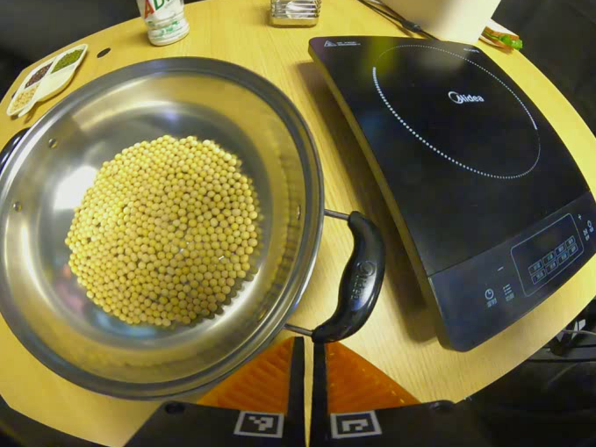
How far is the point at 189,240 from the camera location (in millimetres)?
208

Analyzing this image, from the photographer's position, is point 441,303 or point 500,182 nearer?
point 441,303

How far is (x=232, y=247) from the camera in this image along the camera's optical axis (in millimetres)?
208

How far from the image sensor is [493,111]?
217 mm

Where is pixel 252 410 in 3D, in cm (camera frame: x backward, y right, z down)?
(-7.2, -1.6, 7.0)

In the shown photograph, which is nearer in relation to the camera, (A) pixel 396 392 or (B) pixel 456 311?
(A) pixel 396 392

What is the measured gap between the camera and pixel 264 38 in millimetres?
329

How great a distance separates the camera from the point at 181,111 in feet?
0.74

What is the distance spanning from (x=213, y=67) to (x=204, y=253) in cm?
17.3

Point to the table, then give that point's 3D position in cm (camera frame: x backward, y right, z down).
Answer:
(239, 35), at (-33.2, -9.3, -32.2)

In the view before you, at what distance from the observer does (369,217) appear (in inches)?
9.25

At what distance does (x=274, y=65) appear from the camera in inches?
12.01

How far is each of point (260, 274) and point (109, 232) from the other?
139 millimetres

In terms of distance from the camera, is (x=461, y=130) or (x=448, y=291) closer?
(x=448, y=291)

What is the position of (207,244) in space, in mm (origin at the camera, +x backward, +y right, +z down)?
(-208, -69, 19)

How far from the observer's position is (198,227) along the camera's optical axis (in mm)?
211

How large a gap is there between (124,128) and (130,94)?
0.04 meters

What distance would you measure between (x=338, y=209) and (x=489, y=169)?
0.14 m
